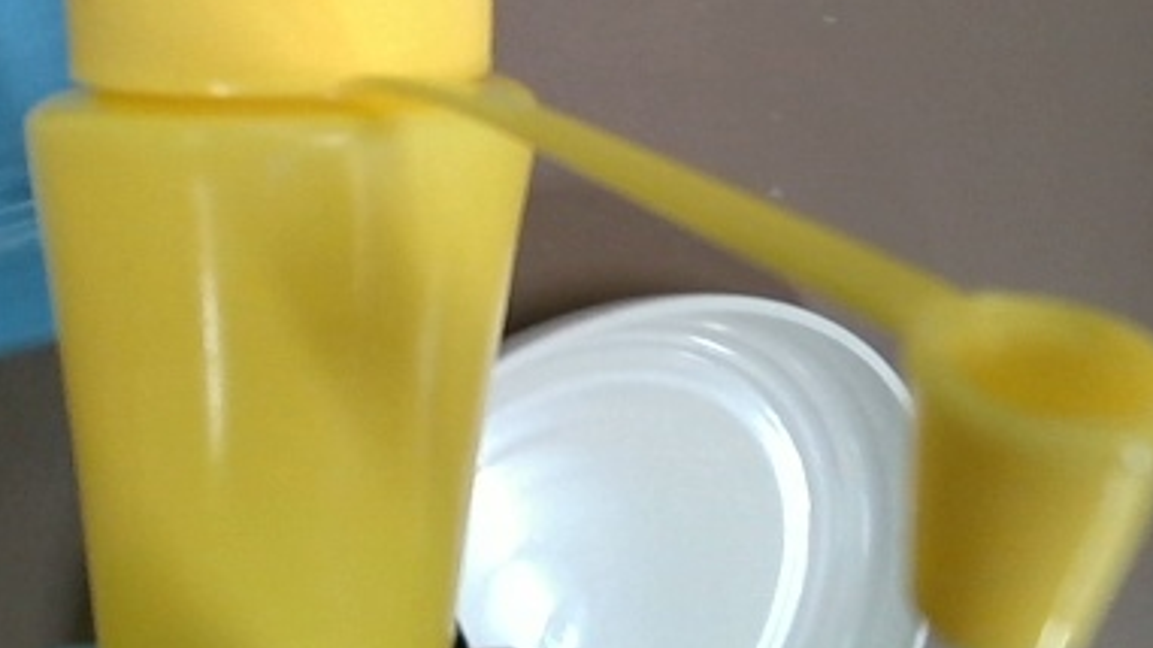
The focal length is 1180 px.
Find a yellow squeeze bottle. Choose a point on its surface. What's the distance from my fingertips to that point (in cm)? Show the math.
Where the fingertips would meet: at (342, 607), depth ≈ 16.4 cm
Yellow squeeze bottle: at (279, 249), depth ≈ 8.6 cm
Ahead = object depth - fingertip depth = 8.6 - 16.4 = -7.8 cm
Right of the fingertips ≈ 0.1 cm
Down from the fingertips ≈ -5.5 cm
Total distance = √(ahead² + right² + down²) = √((-7.8)² + 0.1² + (-5.5)²) = 9.5 cm
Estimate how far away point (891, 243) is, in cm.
30.5
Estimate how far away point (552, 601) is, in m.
0.279
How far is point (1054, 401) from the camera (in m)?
0.078
